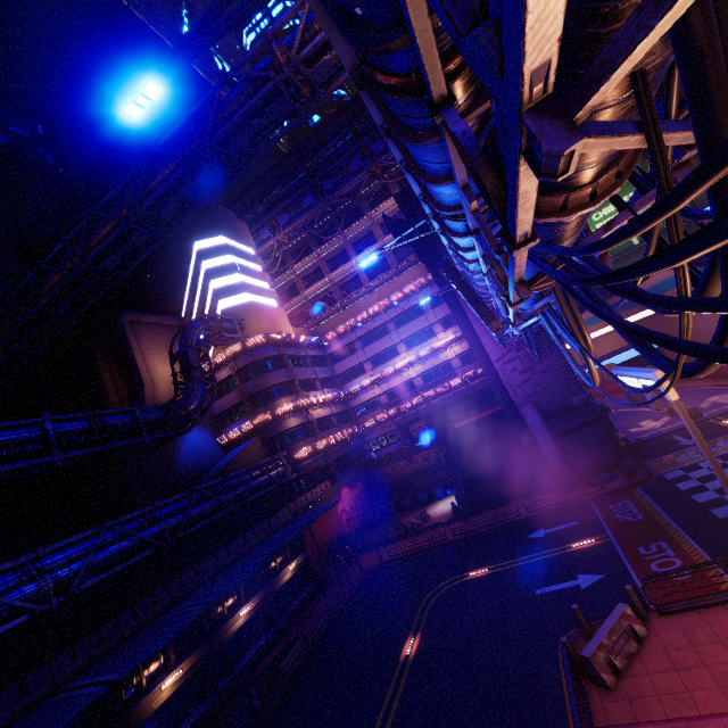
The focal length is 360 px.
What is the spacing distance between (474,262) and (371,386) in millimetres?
33854

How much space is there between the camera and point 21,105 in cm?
5169

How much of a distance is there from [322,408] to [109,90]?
2308 inches

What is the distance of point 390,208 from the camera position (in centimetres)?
5225

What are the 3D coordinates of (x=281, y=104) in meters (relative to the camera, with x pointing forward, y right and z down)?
(15.91, -3.61, -11.36)

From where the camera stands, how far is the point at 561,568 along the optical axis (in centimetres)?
1709

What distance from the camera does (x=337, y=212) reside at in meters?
55.4

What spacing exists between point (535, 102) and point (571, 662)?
14.5 meters

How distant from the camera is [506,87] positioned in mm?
2104

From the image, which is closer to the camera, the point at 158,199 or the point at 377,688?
the point at 377,688

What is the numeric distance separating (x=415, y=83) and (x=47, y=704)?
20423mm

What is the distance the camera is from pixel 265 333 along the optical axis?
37.9m

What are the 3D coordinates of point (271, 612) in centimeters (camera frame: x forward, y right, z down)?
(2373, -604, 1621)

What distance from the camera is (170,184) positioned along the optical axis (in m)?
17.2

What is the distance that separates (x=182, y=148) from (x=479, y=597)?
25684 millimetres

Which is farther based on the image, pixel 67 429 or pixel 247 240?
pixel 247 240

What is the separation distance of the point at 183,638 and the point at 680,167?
25.1 metres

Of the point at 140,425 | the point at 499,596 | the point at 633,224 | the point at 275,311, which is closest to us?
the point at 633,224

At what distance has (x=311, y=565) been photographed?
92.8 ft

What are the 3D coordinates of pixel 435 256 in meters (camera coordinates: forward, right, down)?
(32.66, 6.38, -9.64)

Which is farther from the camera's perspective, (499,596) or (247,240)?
(247,240)

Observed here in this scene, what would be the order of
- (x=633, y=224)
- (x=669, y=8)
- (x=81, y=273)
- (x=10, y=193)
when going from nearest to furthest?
(x=669, y=8) < (x=633, y=224) < (x=81, y=273) < (x=10, y=193)

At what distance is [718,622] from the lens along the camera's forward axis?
10.8 metres
